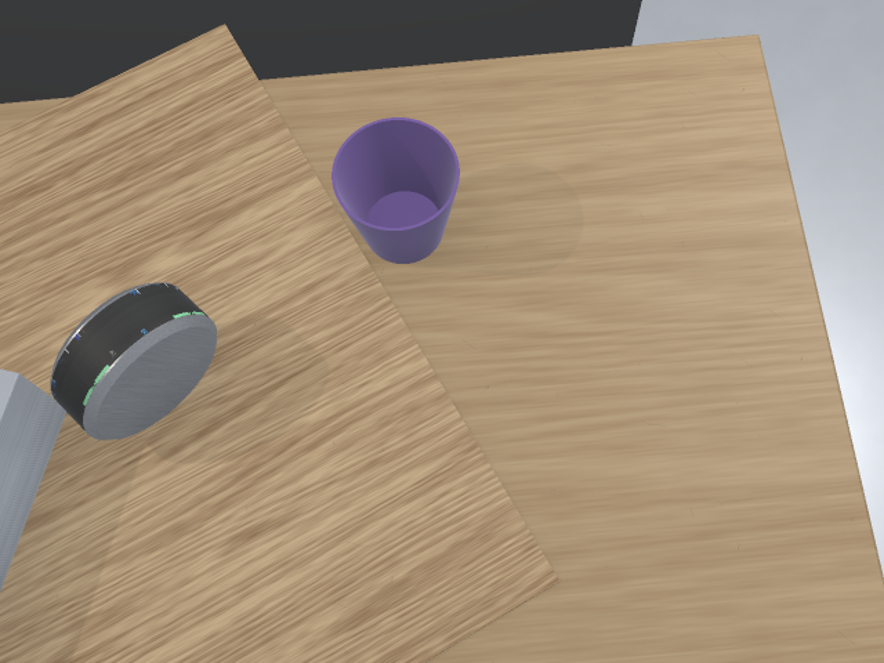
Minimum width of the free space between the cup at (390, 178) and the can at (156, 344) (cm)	9.0
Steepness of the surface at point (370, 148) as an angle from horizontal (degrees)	81
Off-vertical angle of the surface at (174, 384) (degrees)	0
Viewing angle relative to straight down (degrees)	20
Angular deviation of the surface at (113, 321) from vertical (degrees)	82
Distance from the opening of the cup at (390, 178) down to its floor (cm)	6.2
